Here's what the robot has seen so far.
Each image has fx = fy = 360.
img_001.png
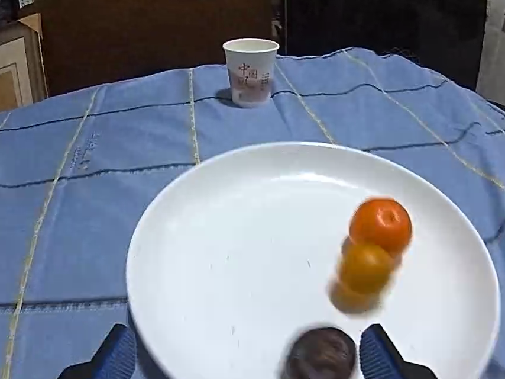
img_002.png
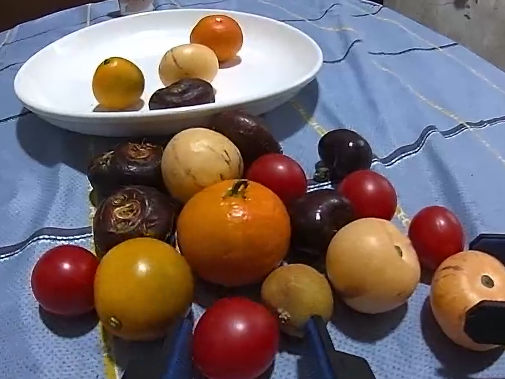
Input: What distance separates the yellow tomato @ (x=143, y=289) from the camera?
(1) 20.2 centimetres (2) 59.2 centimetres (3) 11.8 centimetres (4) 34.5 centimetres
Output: 3
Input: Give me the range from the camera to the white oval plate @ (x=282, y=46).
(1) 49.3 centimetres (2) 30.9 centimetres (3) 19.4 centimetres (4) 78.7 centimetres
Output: 2
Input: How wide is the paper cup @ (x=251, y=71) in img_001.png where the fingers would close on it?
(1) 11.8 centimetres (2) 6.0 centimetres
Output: 2
